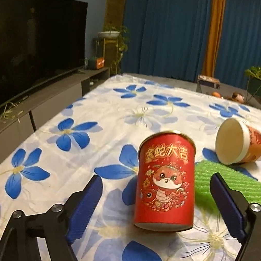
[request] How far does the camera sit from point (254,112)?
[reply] 0.399 m
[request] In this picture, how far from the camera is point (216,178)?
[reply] 0.092 m
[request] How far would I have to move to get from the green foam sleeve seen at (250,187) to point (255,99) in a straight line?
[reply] 1.132 m
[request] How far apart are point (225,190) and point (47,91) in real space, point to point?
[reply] 1.466 m
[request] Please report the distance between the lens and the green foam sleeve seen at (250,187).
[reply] 0.135 m
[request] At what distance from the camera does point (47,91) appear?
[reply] 1.235 m
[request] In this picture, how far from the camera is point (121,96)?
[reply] 0.428 m
